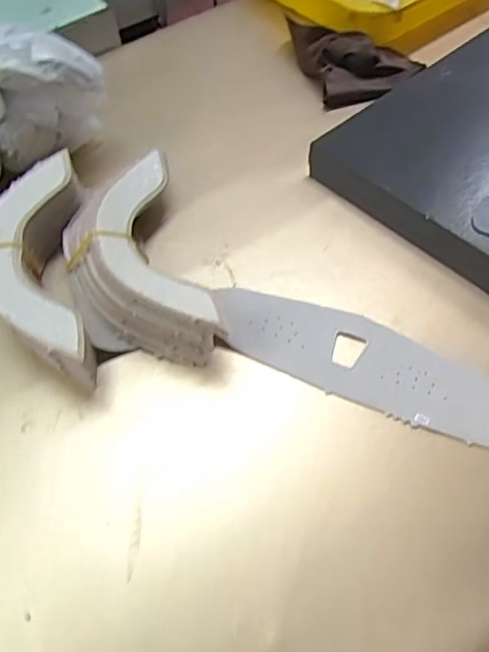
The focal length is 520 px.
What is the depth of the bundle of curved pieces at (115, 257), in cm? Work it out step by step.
Edges: (134, 164), (206, 364)
Real size: about 13.2 cm
Apparent size = sqrt((206 - 134)^2 + (364 - 164)^2) = 213 px
Depth = focal length * real size / apparent size = 520 * 13.2 / 213 = 32.2 cm
